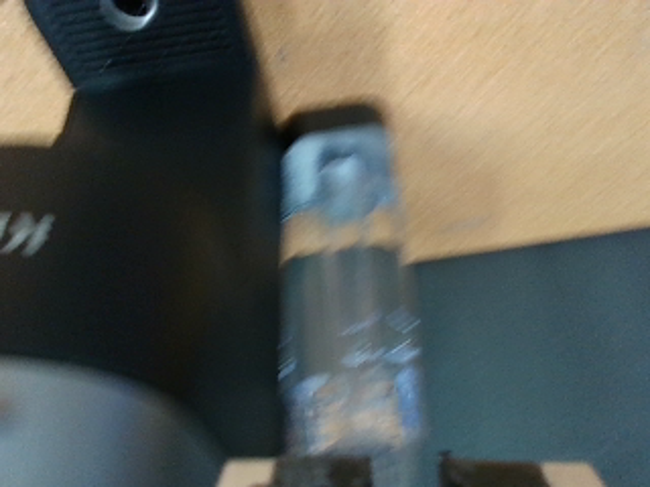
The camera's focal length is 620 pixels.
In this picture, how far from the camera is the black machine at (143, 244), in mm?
The black machine at (143, 244) sits about 203 millimeters away.
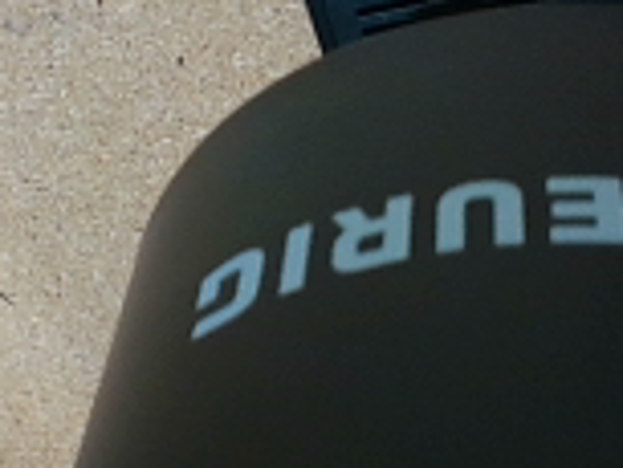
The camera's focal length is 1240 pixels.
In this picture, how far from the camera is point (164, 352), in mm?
Point (164, 352) sits about 132 millimeters away.
